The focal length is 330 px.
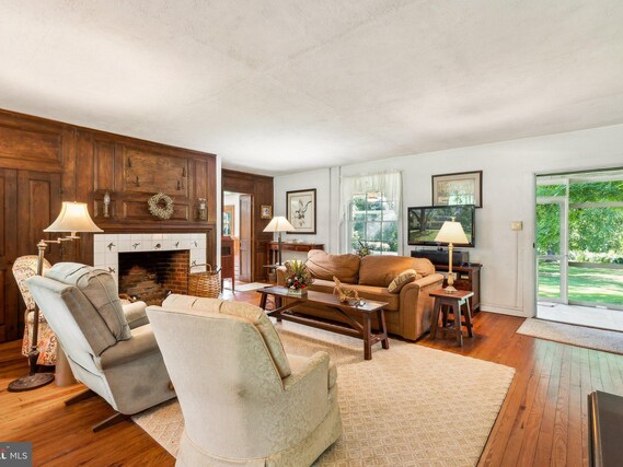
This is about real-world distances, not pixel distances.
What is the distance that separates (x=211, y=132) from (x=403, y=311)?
3.28 metres

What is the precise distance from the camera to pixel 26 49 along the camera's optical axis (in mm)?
2289

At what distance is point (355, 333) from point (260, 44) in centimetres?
264

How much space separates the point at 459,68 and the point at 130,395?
3305 millimetres

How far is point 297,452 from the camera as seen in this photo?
4.99ft

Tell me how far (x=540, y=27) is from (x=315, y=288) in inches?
132

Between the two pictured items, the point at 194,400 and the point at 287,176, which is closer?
the point at 194,400

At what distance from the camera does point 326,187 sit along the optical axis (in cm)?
687

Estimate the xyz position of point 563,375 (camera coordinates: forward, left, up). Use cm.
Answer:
(282, -215, -122)

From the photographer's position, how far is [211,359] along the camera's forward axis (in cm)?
134

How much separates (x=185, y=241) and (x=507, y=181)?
4944 mm

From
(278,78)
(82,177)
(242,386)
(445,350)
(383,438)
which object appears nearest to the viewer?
(242,386)

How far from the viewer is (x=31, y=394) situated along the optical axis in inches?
95.8

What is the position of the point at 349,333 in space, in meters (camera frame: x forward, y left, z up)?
(3.30, -0.39, -1.01)

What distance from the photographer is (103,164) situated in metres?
4.27

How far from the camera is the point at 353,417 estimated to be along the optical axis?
215cm

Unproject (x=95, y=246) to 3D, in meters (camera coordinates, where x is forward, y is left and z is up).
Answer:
(4.20, 2.81, -0.17)

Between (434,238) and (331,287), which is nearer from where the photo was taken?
(331,287)

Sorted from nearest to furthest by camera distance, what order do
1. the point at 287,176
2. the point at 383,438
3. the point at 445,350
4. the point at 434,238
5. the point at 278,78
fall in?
the point at 383,438 → the point at 278,78 → the point at 445,350 → the point at 434,238 → the point at 287,176

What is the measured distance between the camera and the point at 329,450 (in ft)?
6.03

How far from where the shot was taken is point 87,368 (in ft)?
6.83

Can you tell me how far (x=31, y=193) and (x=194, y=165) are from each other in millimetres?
2166
